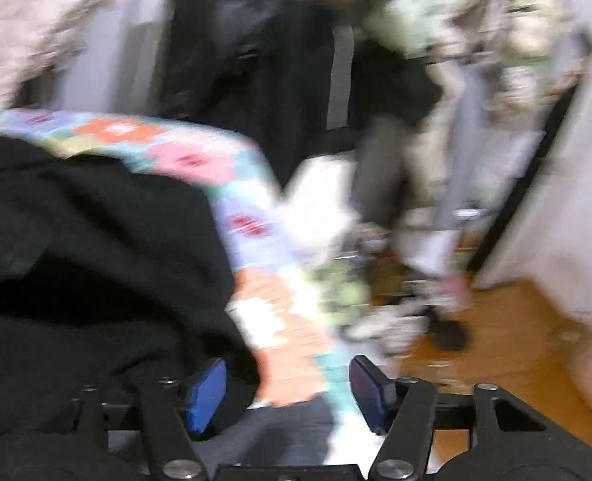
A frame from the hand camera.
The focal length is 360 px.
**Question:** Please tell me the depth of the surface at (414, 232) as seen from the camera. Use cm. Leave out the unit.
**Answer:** 147.6

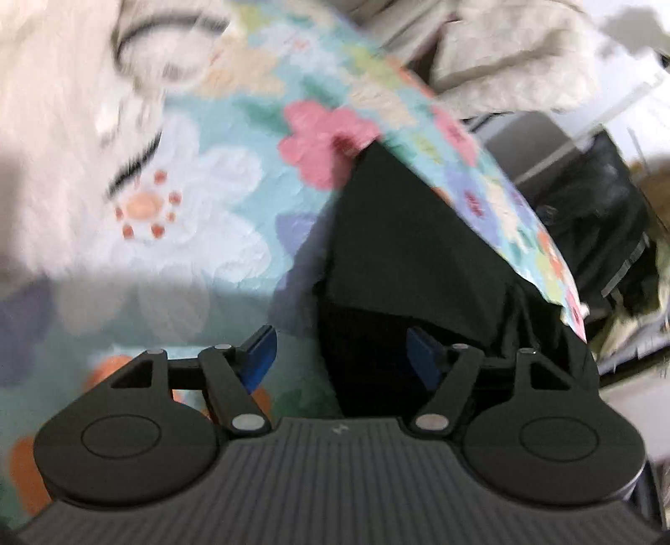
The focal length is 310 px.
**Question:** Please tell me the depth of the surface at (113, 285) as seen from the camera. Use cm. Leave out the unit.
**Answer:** 12.5

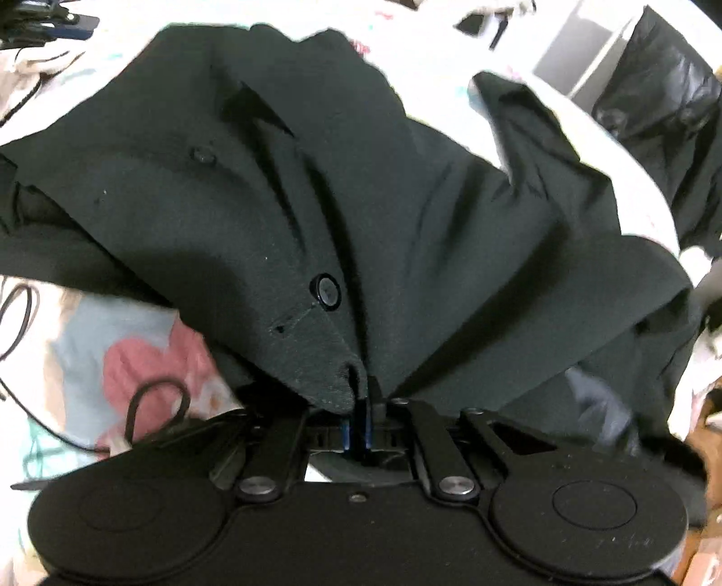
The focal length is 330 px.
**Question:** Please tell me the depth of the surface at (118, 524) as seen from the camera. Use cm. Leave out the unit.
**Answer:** 3.9

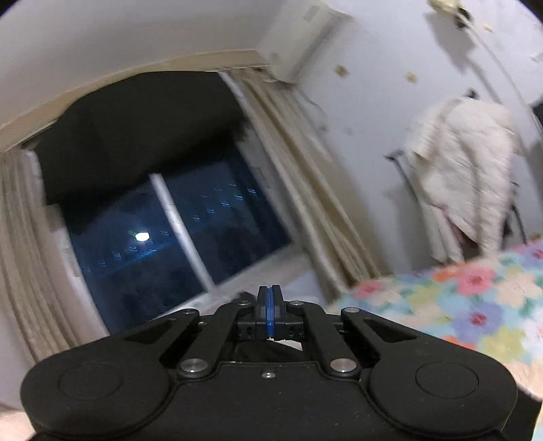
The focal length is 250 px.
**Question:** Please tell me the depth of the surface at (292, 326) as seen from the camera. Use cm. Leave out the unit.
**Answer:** 9.2

